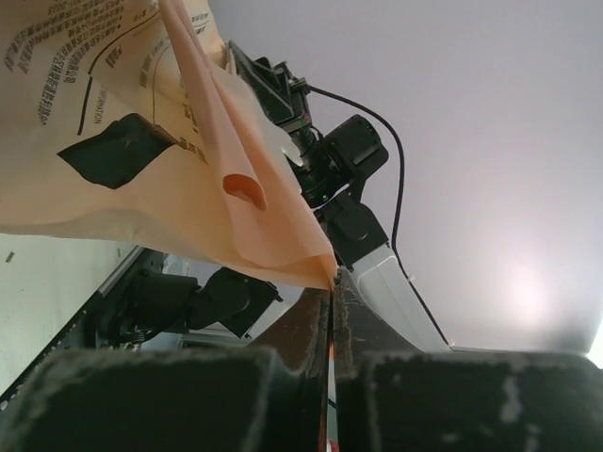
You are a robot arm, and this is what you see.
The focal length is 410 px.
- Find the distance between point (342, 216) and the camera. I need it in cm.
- Around 43.4 cm.
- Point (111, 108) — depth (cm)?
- Somewhere near 13.6 cm.
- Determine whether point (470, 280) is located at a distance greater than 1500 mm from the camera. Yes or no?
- No.
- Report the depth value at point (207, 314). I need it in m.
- Its depth is about 0.423 m.
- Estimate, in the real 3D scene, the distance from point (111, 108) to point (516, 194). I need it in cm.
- 78.2 cm
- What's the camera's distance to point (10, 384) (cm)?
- The camera is 25.8 cm from point (10, 384).
